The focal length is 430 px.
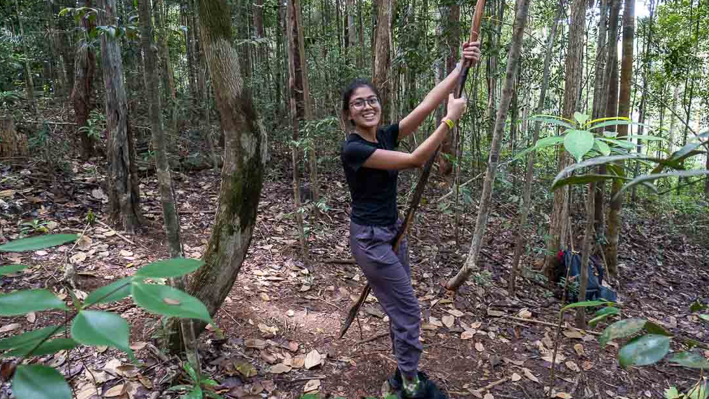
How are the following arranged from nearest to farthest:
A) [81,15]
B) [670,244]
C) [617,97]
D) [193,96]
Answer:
[81,15]
[617,97]
[670,244]
[193,96]

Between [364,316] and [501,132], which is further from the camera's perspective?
[364,316]

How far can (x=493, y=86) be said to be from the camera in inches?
267

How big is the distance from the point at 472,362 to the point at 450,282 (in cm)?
59

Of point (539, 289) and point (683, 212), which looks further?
point (683, 212)

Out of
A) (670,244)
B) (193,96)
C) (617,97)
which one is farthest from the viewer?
(193,96)

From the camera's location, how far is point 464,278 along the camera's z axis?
2945mm

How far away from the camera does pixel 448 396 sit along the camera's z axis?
264cm

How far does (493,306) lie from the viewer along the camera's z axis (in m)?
3.92

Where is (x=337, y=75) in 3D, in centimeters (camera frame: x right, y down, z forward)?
(-25, -180, 630)

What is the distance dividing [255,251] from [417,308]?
2124 millimetres

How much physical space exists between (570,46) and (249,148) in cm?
281

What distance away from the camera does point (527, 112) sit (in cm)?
771

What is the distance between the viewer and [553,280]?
180 inches

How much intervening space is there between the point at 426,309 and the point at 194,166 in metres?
4.18

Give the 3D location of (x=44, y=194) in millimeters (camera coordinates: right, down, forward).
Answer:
(-3088, -51, 4344)

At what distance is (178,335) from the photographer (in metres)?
2.37

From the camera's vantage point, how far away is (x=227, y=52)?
7.44 ft

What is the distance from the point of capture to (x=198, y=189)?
564 cm

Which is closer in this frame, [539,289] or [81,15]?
[81,15]

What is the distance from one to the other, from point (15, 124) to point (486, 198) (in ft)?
16.8

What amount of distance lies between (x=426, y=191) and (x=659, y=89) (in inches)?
352

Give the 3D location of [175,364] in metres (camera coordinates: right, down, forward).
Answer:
(-0.97, 0.89, 2.33)
